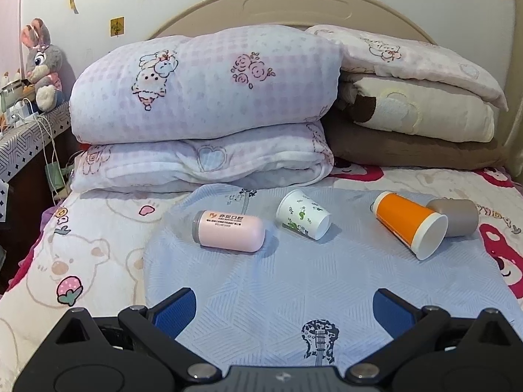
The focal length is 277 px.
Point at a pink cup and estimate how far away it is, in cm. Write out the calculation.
Location: (228, 231)
Opposite edges: (192, 226), (265, 236)
Apparent size = √((265 − 192)² + (236 − 226)²) = 74 px
Real size ≈ 12.6 cm
Distance from the camera = focal length × real size ÷ apparent size = 277 × 12.6 ÷ 74 = 47.2 cm
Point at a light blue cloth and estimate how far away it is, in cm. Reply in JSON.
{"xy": [315, 279], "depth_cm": 43.0}
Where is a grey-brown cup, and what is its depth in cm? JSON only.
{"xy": [454, 216], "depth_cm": 45.6}
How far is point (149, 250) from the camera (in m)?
0.467
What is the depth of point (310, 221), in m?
0.474
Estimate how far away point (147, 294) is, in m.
0.393
